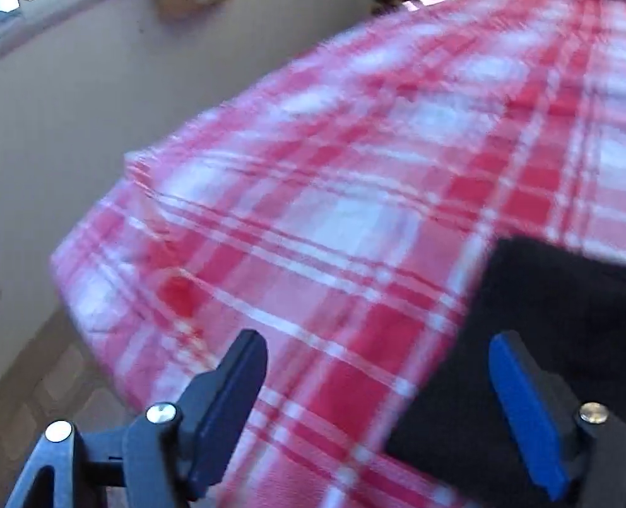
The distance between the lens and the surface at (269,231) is 26.9 centimeters.
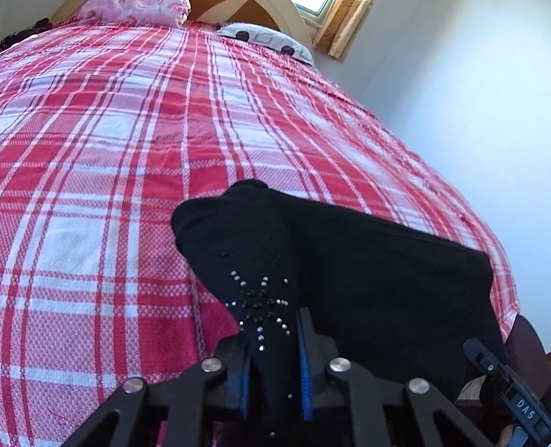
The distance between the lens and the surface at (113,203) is 16.3 centimeters.
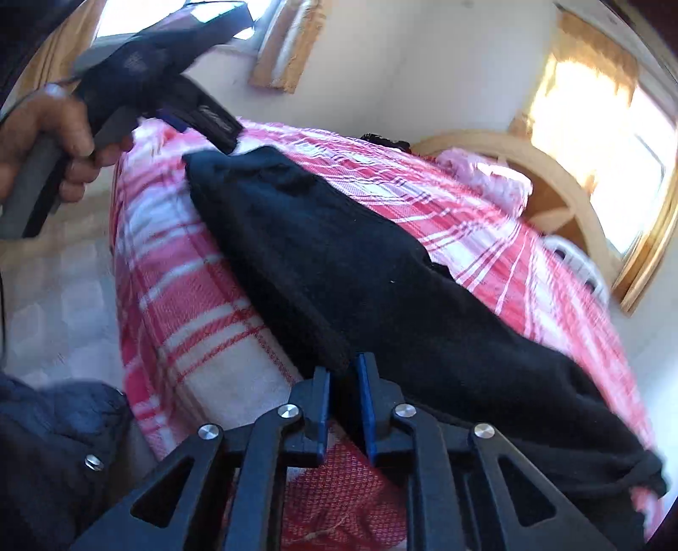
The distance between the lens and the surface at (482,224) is 51.8 centimeters.
